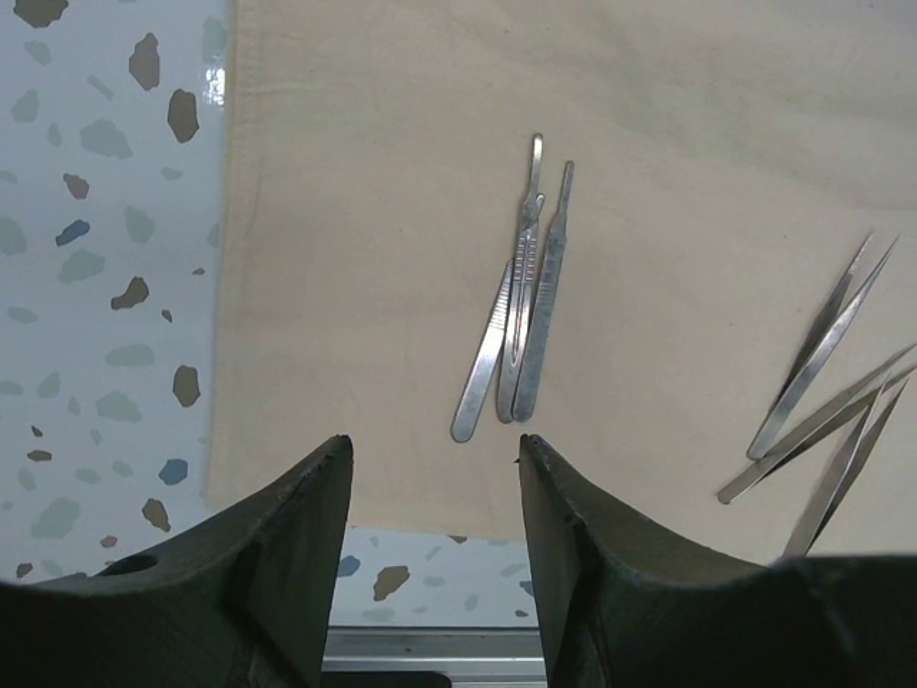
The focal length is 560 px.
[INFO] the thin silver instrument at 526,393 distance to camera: 0.278 metres.
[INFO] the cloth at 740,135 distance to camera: 0.254 metres.
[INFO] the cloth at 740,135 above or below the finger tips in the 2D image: Above.
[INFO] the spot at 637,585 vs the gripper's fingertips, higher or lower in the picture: Lower.
